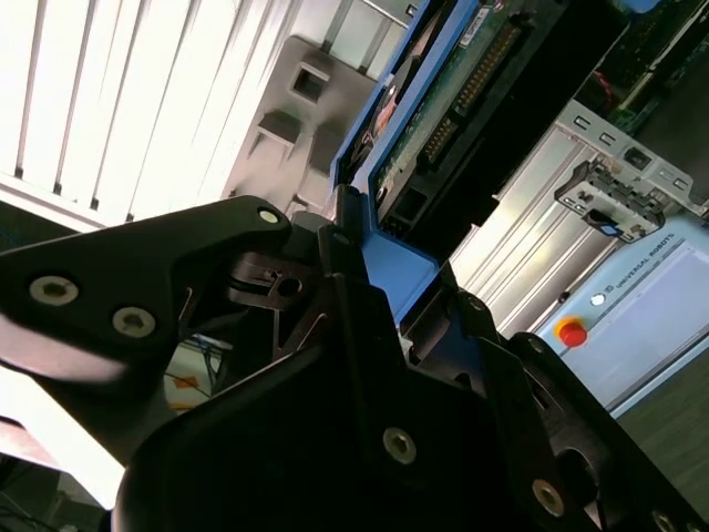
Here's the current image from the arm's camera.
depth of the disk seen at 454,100 12.0 centimeters
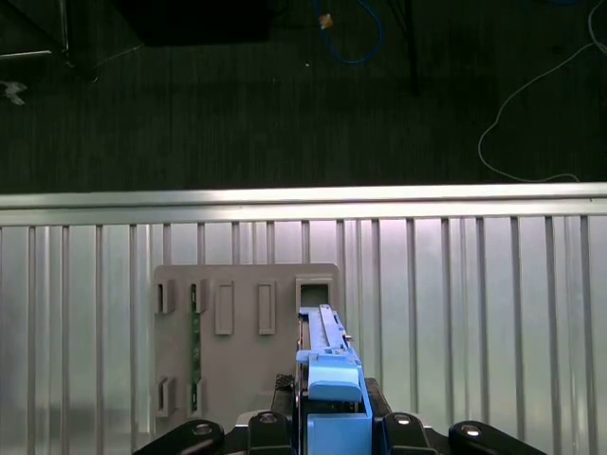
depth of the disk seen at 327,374 12.2 centimeters
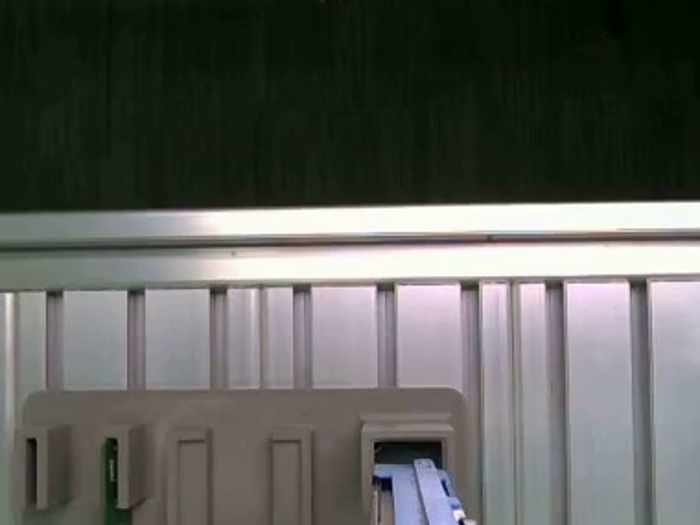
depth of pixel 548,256 34.3 centimeters
